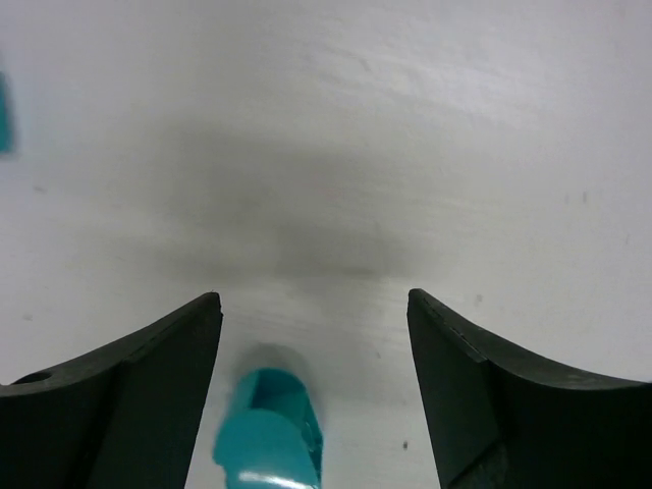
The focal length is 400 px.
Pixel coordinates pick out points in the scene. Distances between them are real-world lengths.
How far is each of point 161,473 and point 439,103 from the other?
0.484ft

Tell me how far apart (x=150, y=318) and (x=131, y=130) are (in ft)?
0.270

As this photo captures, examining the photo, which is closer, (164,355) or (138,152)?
(164,355)

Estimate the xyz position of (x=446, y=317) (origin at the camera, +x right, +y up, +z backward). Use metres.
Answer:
(0.033, -0.019, -0.111)

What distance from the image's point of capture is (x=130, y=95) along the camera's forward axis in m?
0.155

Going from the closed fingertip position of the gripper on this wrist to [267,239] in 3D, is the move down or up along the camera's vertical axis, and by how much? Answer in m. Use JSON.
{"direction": "up", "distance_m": 0.022}

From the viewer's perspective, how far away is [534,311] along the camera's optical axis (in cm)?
17.5

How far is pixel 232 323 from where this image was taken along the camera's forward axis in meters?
0.182

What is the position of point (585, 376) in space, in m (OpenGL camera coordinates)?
(0.045, -0.022, -0.069)

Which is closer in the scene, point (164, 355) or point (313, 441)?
point (164, 355)

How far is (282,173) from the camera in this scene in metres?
0.162

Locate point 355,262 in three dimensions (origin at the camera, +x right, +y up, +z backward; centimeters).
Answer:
(1.1, -0.6, -17.1)

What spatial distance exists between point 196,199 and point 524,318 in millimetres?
150

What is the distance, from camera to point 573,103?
0.150 meters

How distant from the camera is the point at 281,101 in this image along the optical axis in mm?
154

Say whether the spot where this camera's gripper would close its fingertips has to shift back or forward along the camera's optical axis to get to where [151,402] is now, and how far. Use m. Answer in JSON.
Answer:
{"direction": "back", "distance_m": 0.058}

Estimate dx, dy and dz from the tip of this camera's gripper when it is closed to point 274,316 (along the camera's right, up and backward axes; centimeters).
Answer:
(-1.9, -1.2, -3.1)

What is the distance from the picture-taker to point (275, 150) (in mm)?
159

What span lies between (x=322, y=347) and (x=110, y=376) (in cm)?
11.7

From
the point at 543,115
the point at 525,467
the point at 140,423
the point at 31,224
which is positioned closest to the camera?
the point at 525,467

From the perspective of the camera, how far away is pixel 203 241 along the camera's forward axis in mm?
171

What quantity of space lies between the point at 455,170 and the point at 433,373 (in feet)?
0.271

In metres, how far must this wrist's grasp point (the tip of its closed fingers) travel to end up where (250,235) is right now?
0.042

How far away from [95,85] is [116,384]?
0.420ft

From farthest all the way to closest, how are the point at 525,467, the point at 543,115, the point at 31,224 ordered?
1. the point at 31,224
2. the point at 543,115
3. the point at 525,467

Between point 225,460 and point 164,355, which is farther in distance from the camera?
point 225,460

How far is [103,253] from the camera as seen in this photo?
174mm
